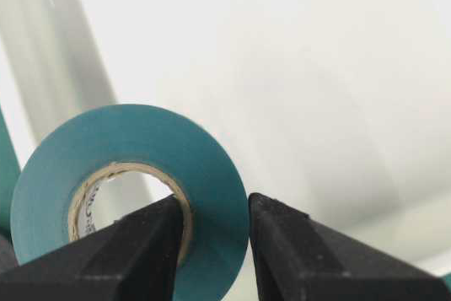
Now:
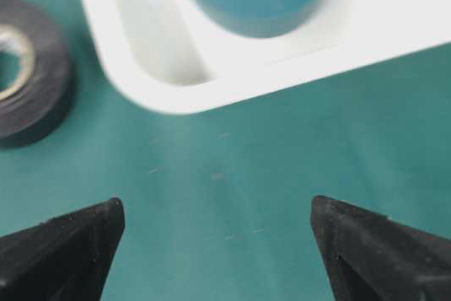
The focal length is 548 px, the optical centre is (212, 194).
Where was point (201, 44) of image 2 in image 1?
hidden
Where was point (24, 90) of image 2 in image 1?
out of view
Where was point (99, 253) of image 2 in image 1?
on the gripper
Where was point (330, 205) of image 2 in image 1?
on the gripper
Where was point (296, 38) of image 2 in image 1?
hidden
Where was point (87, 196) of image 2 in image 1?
out of view
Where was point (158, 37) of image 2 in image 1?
hidden
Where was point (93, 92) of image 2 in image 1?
out of view
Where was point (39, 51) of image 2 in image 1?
out of view
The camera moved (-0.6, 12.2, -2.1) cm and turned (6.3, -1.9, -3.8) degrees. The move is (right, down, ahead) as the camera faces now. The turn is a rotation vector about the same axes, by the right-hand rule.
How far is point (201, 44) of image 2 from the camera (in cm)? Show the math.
Match in image 1: hidden, so can't triangulate
Depth by eye ~ 26.2 cm
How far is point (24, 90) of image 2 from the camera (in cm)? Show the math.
Match in image 1: out of view, so can't triangulate
Depth by eye ~ 24.1 cm
